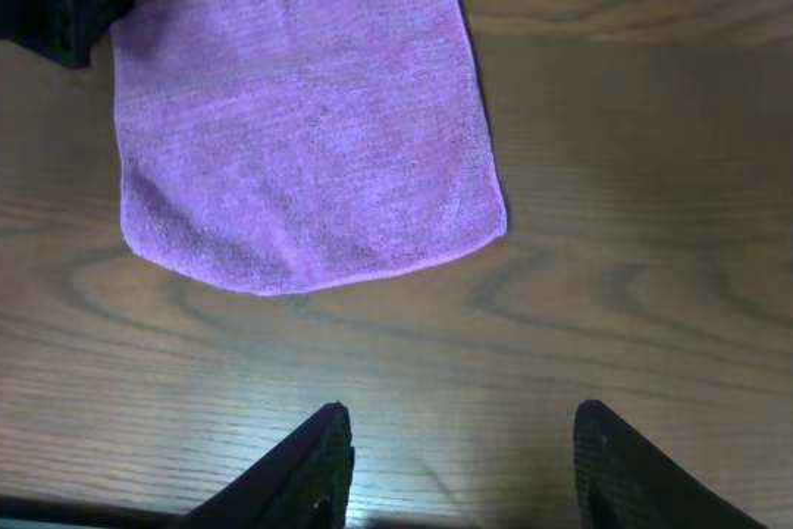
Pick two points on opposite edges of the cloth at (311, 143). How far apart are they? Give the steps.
Real size ≈ 29.9 cm
Edges: (119, 150), (487, 137)
Apparent size = sqrt((487 - 119)^2 + (150 - 137)^2) = 368 px
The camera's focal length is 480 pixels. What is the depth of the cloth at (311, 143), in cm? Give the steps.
Depth = focal length * real size / apparent size = 480 * 29.9 / 368 = 39.0 cm
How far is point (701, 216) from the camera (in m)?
0.352
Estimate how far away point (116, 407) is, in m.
0.352
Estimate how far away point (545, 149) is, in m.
0.367
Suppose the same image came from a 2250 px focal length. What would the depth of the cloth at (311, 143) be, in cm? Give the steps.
Depth = focal length * real size / apparent size = 2250 * 29.9 / 368 = 182.8 cm
